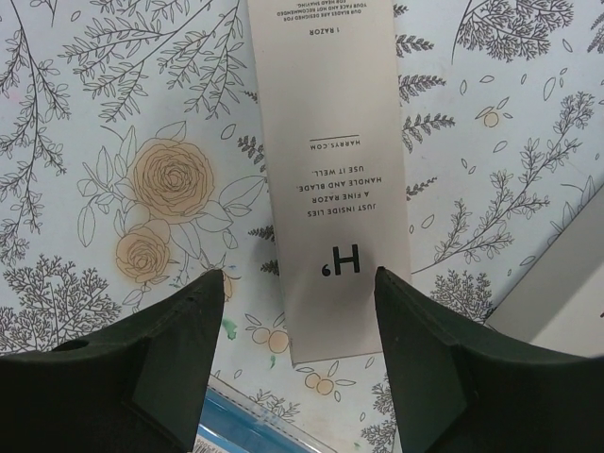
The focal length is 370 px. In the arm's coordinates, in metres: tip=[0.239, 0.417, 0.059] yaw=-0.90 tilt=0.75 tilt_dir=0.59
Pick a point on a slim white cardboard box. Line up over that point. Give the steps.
Slim white cardboard box: pixel (326, 52)
Where the gripper would land: (298, 275)
Offset right in the picture ≈ 0.011 m
Offset up in the picture ≈ 0.087 m
Picture right, in the arm's axes = (cos(yaw), sin(yaw)) = (cos(-0.90), sin(-0.90)) = (0.622, -0.783)
Picture up, in the arm's axes = (-sin(yaw), cos(yaw)) = (0.783, 0.622)
Move = offset right × picture right + offset up × picture up = 0.011 × (0.622, -0.783) + 0.087 × (0.783, 0.622) = (0.075, 0.046) m
Goal = tip + move = (0.239, 0.417) + (0.075, 0.046) = (0.314, 0.463) m
Distance to move = √(0.075² + 0.046²) = 0.088 m
Lined up before the move (within 0.02 m)? 0.088 ≥ 0.02, so no
